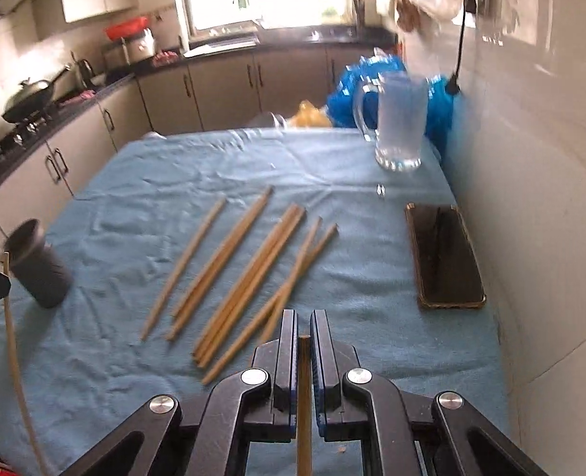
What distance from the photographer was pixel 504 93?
361 millimetres

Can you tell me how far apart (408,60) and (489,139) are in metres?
0.750

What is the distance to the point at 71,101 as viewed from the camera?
44.11 inches

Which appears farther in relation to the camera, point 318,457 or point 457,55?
point 457,55

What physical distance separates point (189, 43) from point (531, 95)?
6.807 feet

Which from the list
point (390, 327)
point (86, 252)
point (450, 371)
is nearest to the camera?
point (450, 371)

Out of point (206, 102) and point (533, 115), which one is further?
point (206, 102)

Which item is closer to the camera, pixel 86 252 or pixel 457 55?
pixel 86 252

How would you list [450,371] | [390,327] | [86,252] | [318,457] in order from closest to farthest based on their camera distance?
[318,457] → [450,371] → [390,327] → [86,252]

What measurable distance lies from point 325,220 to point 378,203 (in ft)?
0.273

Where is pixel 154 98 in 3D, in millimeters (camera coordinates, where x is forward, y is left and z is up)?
(1485, 828, 833)

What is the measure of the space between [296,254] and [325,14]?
75.55 inches

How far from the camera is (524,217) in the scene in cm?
34.6

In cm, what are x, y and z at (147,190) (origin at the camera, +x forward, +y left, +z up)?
(47.8, 26.1, 8.4)

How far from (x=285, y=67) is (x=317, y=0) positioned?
30.06 inches

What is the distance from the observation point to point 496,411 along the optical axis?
7.28 inches

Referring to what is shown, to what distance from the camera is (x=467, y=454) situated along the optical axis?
43 mm

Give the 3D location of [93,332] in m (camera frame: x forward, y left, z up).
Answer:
(0.281, 0.238, -0.111)

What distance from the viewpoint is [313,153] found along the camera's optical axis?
0.511 metres

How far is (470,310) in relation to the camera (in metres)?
0.267

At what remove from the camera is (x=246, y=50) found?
1262 mm

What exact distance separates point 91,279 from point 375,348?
0.371 meters

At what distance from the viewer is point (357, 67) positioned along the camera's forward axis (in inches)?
29.33
